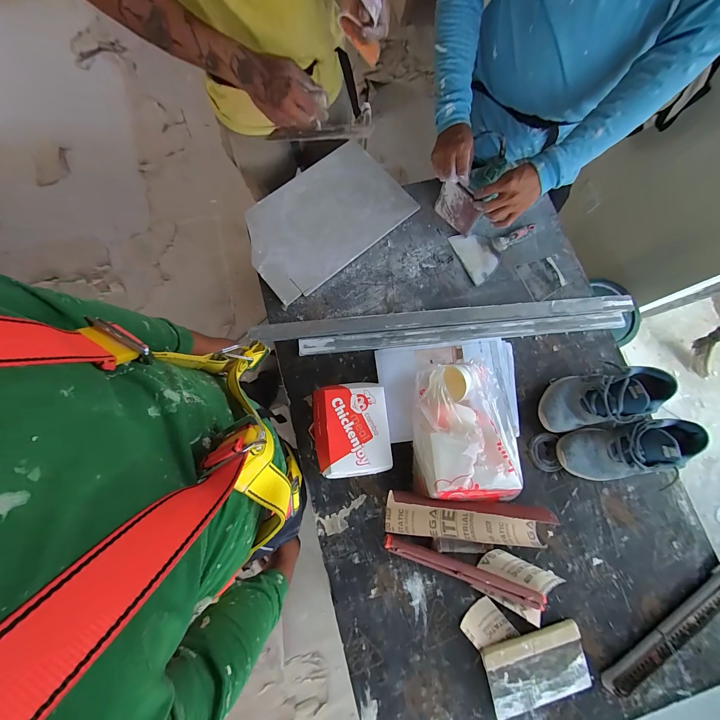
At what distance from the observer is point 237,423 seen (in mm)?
341

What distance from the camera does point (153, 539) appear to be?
8.17 inches

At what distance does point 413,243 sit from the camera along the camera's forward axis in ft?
2.490

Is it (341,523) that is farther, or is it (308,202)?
(308,202)

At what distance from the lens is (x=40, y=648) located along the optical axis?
0.145 meters

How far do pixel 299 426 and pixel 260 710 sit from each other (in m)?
1.313

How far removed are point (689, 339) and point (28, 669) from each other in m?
2.457

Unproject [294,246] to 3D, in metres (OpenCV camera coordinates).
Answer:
(-0.158, -0.275, 0.743)

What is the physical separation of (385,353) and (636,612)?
0.715m

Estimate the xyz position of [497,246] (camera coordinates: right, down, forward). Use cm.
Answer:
(33.6, -27.8, 74.8)

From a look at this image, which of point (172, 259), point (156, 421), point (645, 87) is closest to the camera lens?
point (156, 421)

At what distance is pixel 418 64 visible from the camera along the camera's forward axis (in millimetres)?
1770

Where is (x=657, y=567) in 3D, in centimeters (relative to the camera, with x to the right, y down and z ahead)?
(60.4, 42.1, 62.1)

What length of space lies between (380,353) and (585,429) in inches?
18.34

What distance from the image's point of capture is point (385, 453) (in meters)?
0.593

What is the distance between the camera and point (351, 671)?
22.39 inches

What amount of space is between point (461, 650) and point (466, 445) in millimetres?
415

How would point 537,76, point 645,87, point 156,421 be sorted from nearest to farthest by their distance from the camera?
point 156,421, point 645,87, point 537,76

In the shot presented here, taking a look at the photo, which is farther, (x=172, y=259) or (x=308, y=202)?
(x=172, y=259)

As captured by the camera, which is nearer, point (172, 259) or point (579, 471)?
point (579, 471)

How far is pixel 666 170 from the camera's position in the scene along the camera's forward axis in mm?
1135

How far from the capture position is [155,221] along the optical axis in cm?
159.4

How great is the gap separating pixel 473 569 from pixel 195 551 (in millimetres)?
562
